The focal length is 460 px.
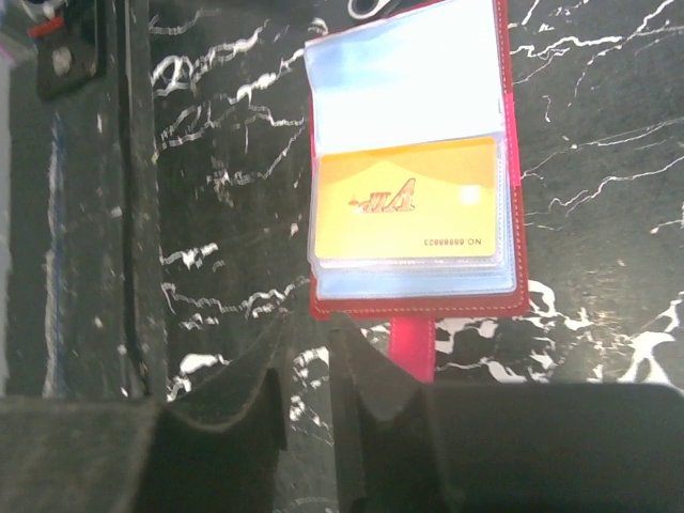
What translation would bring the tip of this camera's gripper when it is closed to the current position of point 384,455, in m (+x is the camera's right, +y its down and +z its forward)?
(0.016, 0.009, -0.080)

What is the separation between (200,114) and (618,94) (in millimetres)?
232

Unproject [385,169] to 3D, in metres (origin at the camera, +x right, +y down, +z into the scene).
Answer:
(0.021, -0.043, 0.230)

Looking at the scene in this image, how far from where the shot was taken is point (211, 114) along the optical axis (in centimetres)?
29.4

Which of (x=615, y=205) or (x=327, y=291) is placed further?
(x=327, y=291)

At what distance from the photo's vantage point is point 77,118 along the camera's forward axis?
0.35 meters

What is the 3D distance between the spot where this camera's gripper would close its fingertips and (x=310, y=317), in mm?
97

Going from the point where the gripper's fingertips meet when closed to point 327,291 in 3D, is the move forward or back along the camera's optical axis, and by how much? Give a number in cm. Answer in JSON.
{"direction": "forward", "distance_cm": 8.3}

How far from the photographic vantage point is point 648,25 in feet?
0.68

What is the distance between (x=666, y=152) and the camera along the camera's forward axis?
0.20m

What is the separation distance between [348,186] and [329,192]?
0.035 feet

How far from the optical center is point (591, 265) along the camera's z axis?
0.654 feet

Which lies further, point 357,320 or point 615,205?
point 357,320

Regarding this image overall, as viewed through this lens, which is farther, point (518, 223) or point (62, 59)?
point (62, 59)

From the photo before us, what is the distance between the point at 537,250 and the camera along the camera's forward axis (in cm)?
20.8

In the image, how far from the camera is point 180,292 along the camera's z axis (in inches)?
11.03

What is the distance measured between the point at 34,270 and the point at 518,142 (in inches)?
13.38

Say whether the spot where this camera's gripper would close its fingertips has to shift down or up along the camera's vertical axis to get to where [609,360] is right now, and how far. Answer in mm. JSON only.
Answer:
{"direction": "down", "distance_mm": 21}

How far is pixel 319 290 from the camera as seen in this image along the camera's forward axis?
0.769ft

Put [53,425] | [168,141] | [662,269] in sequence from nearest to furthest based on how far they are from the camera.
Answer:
1. [53,425]
2. [662,269]
3. [168,141]

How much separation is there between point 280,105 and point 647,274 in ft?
0.67

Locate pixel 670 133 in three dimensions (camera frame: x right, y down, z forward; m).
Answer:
(0.135, -0.051, 0.197)

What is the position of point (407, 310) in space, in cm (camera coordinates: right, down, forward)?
(3.0, 2.5, 21.7)

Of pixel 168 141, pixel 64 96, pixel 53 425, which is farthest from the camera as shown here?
pixel 64 96

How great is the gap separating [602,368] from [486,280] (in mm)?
56

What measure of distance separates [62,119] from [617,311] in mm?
393

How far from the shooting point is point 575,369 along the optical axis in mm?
195
